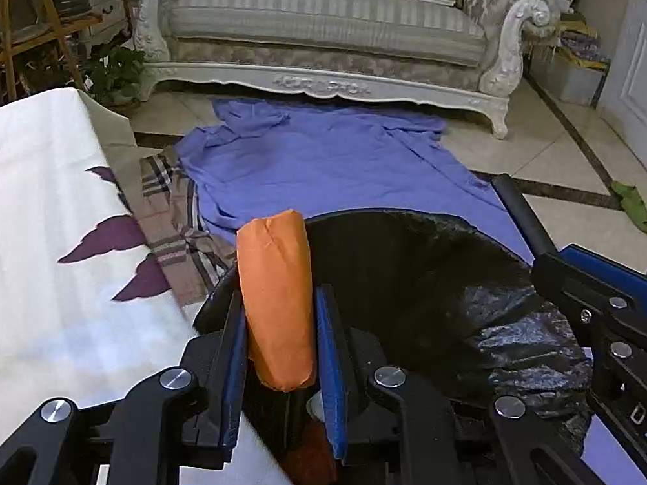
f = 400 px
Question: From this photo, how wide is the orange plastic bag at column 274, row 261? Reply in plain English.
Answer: Around 19 millimetres, I'd say.

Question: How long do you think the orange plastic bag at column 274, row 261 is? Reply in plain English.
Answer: I'd say 50 millimetres.

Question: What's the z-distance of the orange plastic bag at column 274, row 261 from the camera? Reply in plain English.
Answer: Approximately 111 millimetres.

